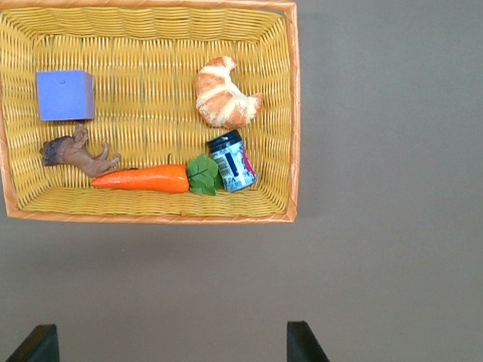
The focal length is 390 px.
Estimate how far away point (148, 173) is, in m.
0.546
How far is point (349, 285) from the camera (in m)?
0.598
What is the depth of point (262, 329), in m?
0.608
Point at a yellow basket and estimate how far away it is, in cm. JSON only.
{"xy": [143, 47], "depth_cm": 54.2}
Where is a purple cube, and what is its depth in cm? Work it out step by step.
Location: (64, 90)
Edges: (37, 96), (92, 94)
Apparent size = sqrt((92 - 37)^2 + (96 - 94)^2) = 55 px
Physical size: about 6.9 cm
Distance = focal length * physical size / apparent size = 390 * 6.9 / 55 = 48.9 cm
